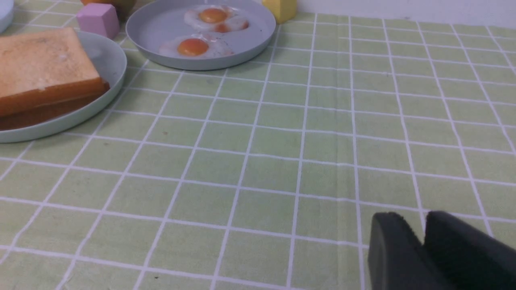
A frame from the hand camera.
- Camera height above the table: 22.7 cm
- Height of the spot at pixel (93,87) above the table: 2.9 cm
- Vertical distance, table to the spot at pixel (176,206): 0.0 cm
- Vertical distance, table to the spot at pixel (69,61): 4.0 cm
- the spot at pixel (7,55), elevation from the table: 4.5 cm
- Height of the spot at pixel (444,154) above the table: 0.0 cm
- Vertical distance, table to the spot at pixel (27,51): 4.4 cm
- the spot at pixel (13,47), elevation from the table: 4.5 cm
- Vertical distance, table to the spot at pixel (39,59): 4.2 cm
